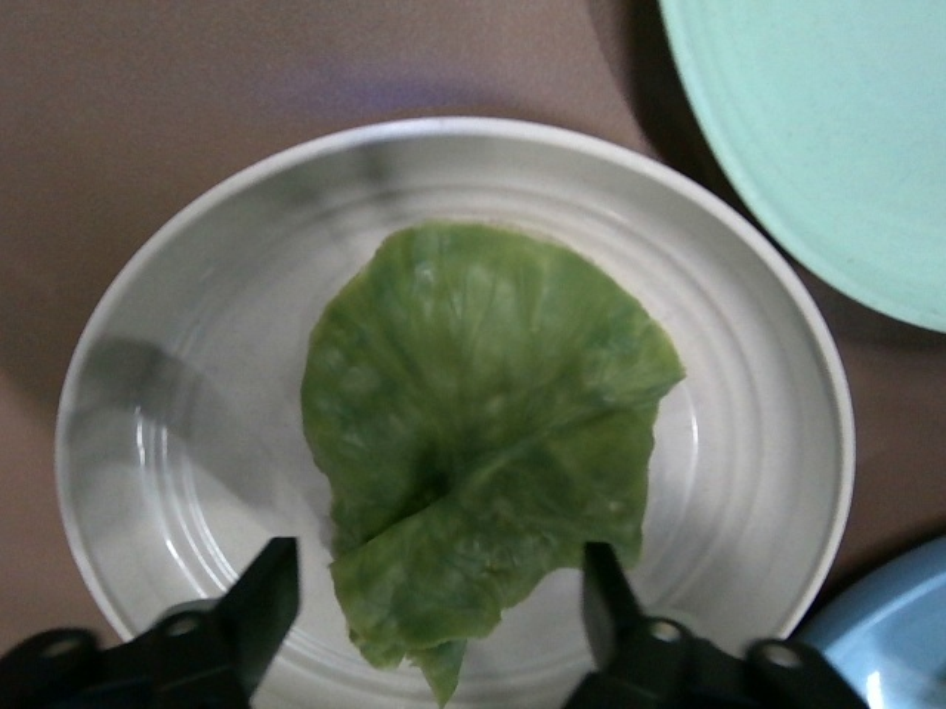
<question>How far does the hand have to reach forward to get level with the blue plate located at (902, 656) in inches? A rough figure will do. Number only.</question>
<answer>1</answer>
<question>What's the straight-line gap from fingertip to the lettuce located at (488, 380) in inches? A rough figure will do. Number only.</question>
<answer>3</answer>
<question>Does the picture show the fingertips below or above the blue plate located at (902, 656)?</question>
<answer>above</answer>
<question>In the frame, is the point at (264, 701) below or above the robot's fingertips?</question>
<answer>below</answer>
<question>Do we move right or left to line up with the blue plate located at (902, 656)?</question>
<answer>right</answer>
